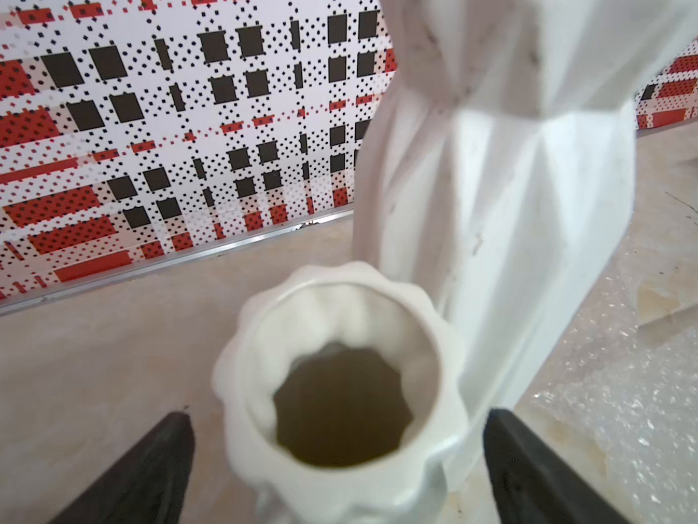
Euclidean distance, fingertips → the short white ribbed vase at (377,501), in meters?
approx 0.040 meters
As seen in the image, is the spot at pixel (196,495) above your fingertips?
no
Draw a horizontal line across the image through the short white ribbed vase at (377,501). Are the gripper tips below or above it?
above
